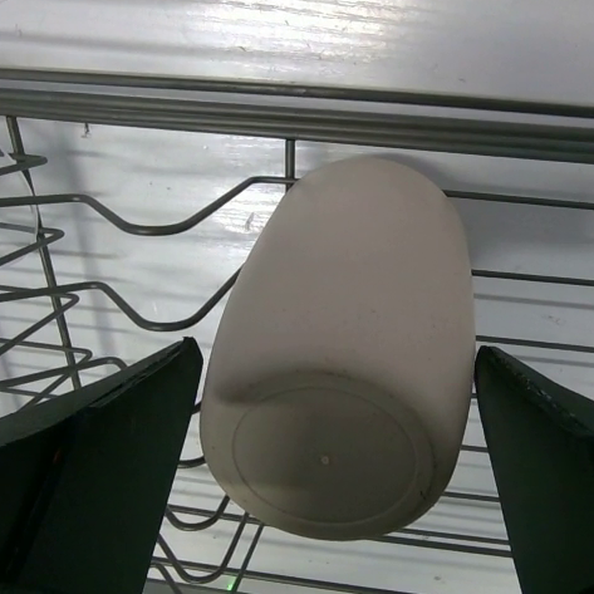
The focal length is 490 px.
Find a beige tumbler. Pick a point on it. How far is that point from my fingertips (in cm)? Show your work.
Where the fingertips would meet: pixel (336, 354), depth ≈ 14.9 cm
Beige tumbler: pixel (339, 381), depth ≈ 8.9 cm
Ahead = object depth − fingertip depth = 8.9 − 14.9 = -6.0 cm
Right of the fingertips ≈ 0.3 cm
Down from the fingertips ≈ -0.2 cm
Distance = √(ahead² + right² + down²) = √((-6.0)² + 0.3² + (-0.2)²) = 6.0 cm
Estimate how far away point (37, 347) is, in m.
0.263
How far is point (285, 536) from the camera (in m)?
0.310
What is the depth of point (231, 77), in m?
0.192
